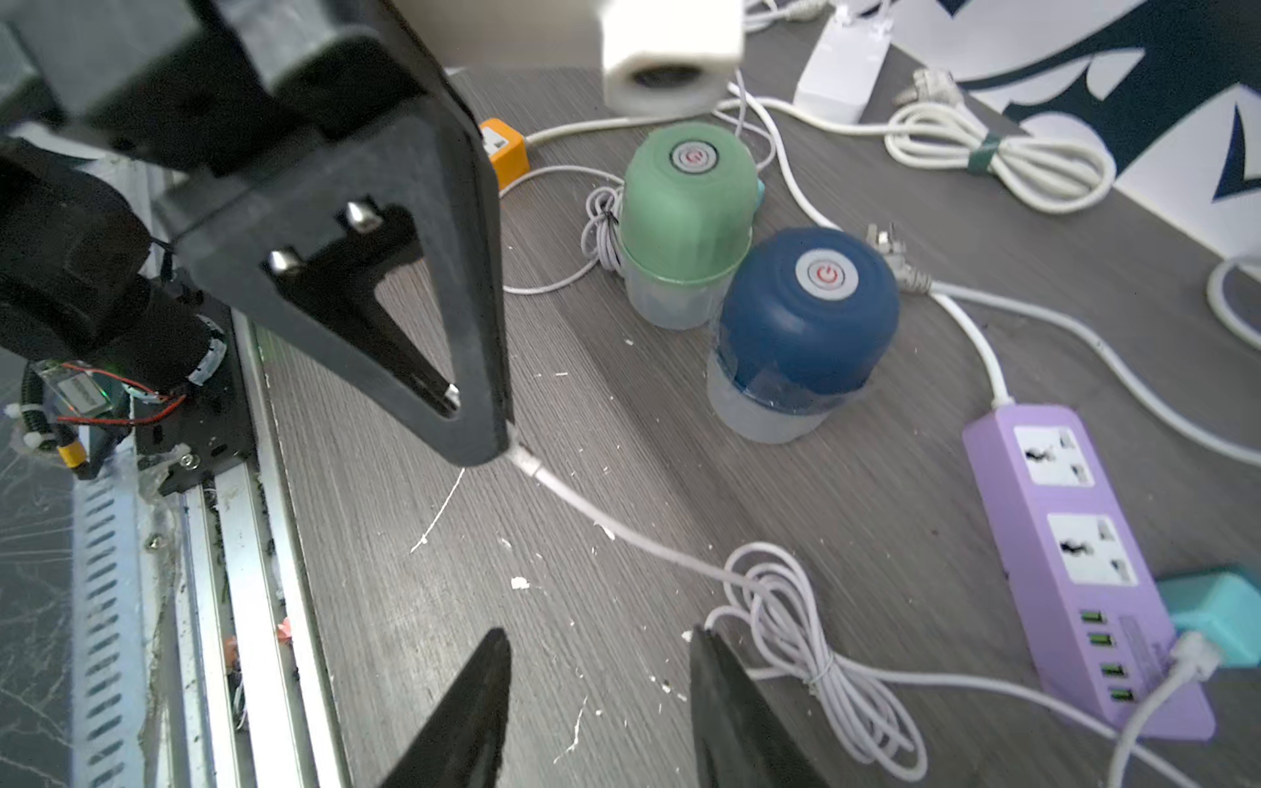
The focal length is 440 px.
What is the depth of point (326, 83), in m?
0.080
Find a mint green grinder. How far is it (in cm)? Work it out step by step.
Pixel: (689, 201)
Edge pixels: (620, 216), (750, 235)
Apparent size = √((750 - 620)² + (235 - 216)²) = 131 px
Physical size ≈ 8.2 cm
Depth = focal length · physical size / apparent size = 440 · 8.2 / 131 = 27.5 cm
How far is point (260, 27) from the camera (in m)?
0.074
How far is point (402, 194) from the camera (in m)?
0.099
